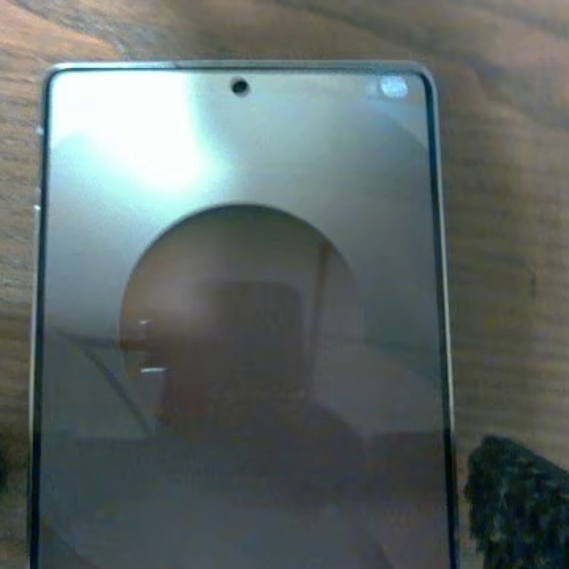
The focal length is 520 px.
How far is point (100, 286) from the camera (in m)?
0.102
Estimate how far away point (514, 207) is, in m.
0.110
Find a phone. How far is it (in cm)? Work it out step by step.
Location: (242, 376)
Opposite edges: (33, 315), (446, 315)
Span in the image = 446 - 33 = 413 px
Real span ≈ 8.4 cm
Depth = focal length · real span / span in the image = 520 · 8.4 / 413 = 10.6 cm
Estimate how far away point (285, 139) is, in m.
0.108
